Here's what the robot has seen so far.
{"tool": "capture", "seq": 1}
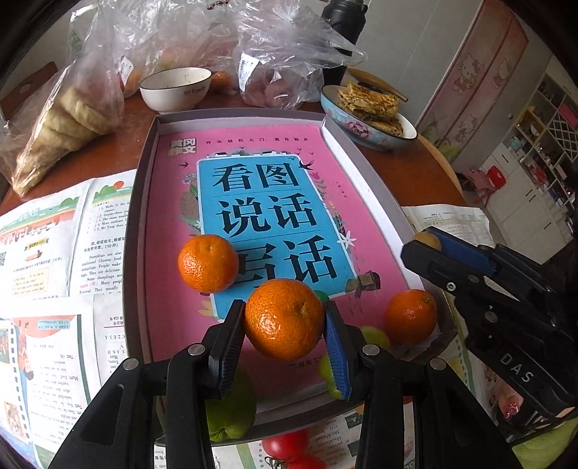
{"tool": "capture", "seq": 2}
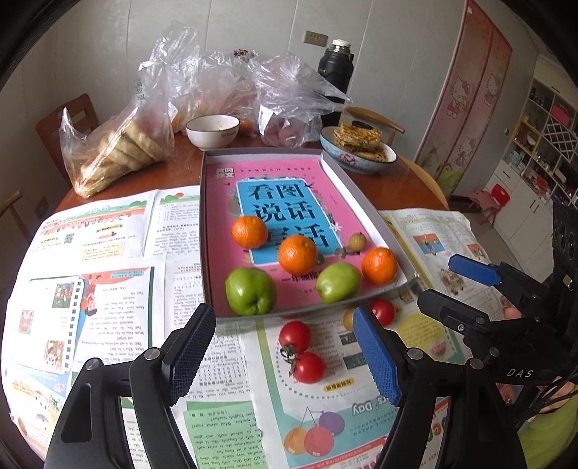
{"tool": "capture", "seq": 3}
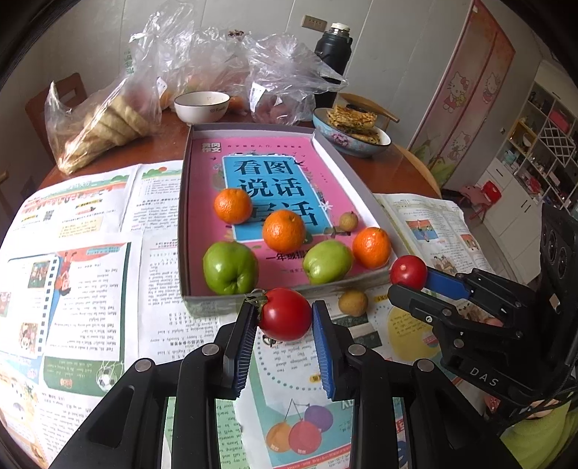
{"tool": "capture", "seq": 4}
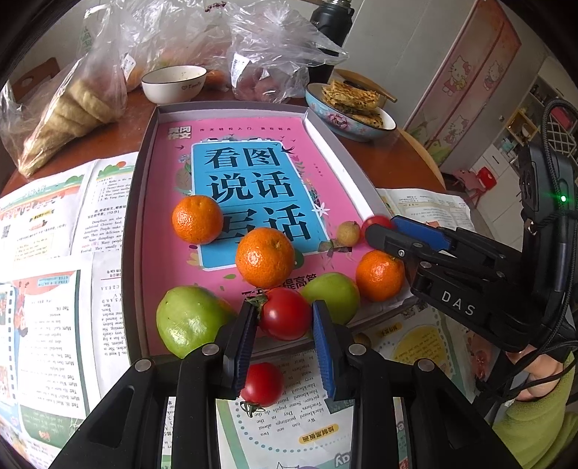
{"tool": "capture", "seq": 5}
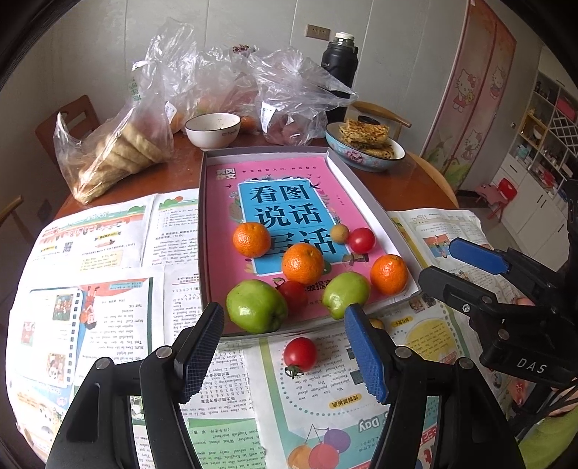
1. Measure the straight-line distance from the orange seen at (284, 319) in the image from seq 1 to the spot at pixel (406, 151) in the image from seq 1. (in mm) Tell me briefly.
Roughly 419 mm.
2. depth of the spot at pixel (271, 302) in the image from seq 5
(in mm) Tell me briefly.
Maybe 163 mm.
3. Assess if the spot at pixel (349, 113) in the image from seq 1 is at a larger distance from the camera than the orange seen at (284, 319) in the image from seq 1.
yep
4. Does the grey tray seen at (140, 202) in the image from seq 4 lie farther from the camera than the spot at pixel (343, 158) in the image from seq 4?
nope
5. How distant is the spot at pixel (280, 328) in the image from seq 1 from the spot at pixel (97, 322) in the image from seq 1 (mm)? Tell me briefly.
roughly 145 mm
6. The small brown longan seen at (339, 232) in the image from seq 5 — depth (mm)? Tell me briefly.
260 mm, roughly.
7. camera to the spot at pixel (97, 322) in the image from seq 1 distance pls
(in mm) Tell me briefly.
About 116 mm from the camera.
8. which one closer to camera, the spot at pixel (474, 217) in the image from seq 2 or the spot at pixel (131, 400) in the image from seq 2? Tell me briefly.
The spot at pixel (131, 400) in the image from seq 2, I think.
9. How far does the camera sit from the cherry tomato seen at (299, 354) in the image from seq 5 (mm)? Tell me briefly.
About 163 mm.
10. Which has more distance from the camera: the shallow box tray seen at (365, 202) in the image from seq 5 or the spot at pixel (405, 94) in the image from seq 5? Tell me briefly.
Probably the spot at pixel (405, 94) in the image from seq 5.
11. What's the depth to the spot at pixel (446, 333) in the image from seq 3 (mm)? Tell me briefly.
The spot at pixel (446, 333) in the image from seq 3 sits about 107 mm away.
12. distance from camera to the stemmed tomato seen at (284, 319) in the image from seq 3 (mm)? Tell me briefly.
Roughly 106 mm from the viewpoint.
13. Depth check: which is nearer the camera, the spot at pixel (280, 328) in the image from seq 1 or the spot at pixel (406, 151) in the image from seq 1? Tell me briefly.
The closer one is the spot at pixel (280, 328) in the image from seq 1.
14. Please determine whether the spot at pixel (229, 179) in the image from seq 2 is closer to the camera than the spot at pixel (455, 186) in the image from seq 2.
yep
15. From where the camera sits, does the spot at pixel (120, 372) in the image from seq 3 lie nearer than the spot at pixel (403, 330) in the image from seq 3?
yep
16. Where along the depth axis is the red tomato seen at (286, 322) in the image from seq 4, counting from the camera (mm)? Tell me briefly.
Estimated at 103 mm.
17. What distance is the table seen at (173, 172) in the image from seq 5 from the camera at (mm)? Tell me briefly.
Its depth is about 363 mm.
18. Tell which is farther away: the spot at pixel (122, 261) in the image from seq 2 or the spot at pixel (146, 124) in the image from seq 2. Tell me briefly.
The spot at pixel (146, 124) in the image from seq 2, I'd say.
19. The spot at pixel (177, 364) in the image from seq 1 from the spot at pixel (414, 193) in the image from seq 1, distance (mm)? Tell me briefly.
Best guess: 346 mm.
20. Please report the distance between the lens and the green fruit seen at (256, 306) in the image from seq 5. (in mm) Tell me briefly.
It's 159 mm away.
